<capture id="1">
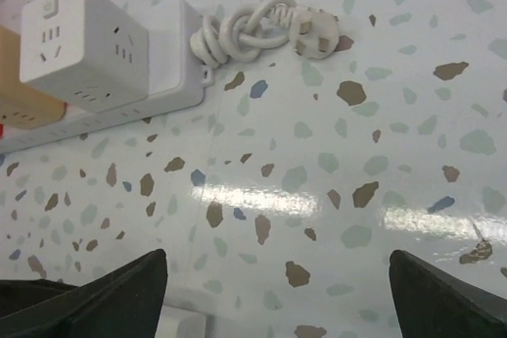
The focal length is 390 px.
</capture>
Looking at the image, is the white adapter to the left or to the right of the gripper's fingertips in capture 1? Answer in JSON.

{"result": "left"}

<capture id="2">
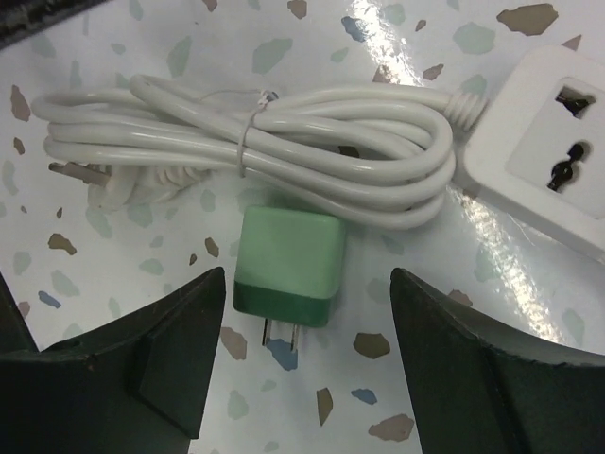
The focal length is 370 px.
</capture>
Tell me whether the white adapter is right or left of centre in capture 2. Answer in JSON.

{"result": "right"}

